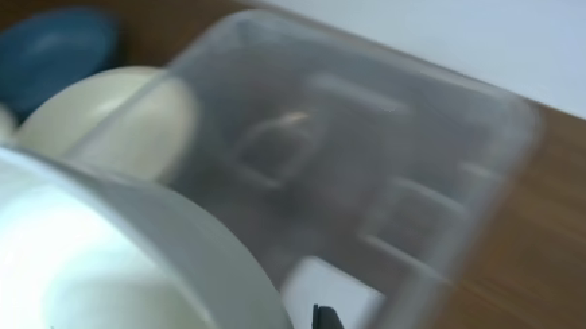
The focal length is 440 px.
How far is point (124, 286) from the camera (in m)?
0.12
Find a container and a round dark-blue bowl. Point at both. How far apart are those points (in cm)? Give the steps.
Container: at (361, 148), depth ≈ 47.2 cm
Round dark-blue bowl: at (58, 46), depth ≈ 66.1 cm
Difference across the image ≈ 45.9 cm
Depth difference = 66.1 − 47.2 = 18.9 cm
Distance = √(difference across the image² + depth difference²) = √(45.9² + 18.9²) = 49.6 cm
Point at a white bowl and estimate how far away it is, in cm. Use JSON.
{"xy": [139, 147], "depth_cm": 51.9}
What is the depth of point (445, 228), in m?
0.40
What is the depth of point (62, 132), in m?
0.52
